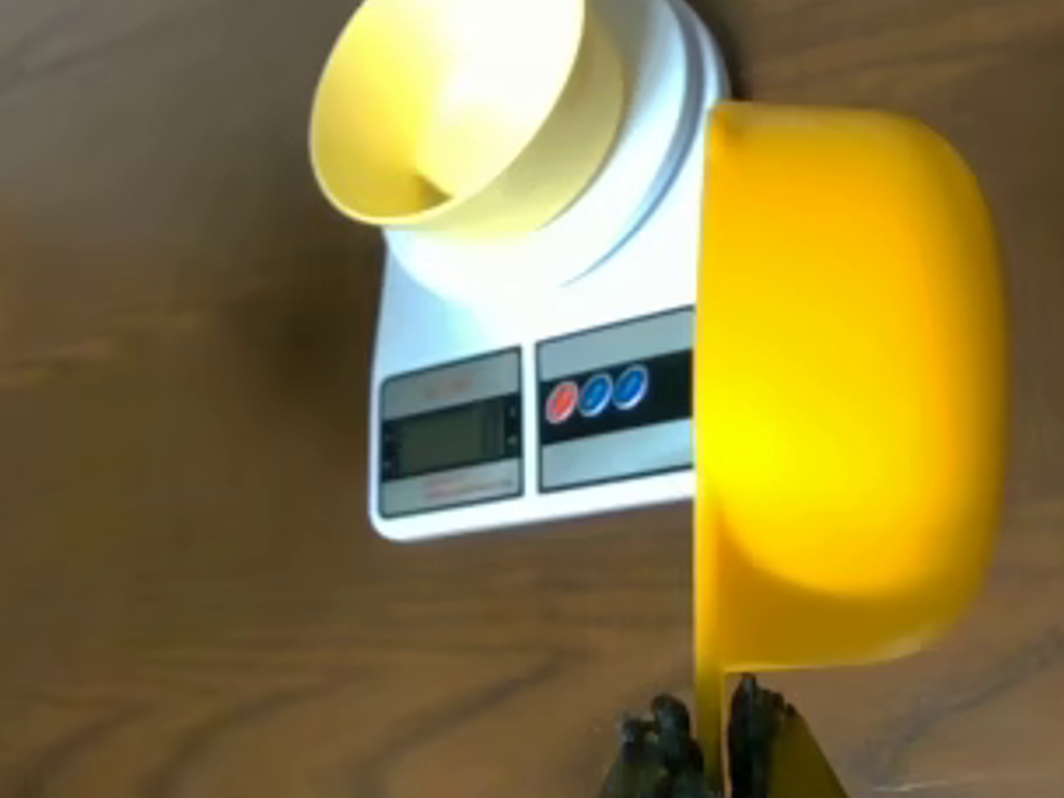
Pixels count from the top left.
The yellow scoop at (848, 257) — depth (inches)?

3.9 inches

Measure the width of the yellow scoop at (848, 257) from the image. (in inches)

1.1 inches

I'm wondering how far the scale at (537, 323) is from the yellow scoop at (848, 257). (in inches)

12.6 inches

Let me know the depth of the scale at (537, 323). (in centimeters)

41.1 centimeters

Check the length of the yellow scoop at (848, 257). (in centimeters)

5.2 centimeters

